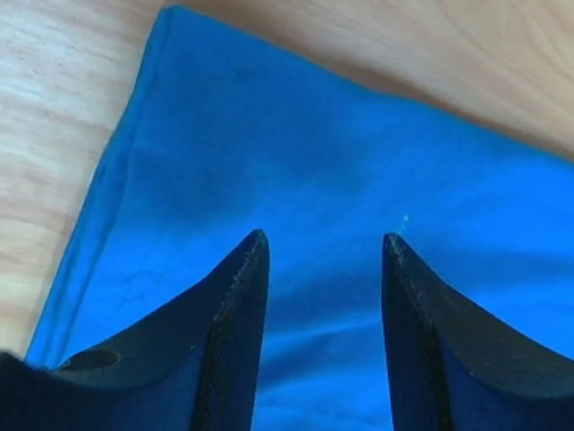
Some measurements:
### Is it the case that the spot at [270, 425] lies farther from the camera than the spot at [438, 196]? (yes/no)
Yes

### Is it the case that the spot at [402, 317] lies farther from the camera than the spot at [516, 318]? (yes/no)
No

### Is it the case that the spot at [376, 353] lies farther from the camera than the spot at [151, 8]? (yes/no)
Yes

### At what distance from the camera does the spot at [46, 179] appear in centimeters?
Approximately 15.4 cm

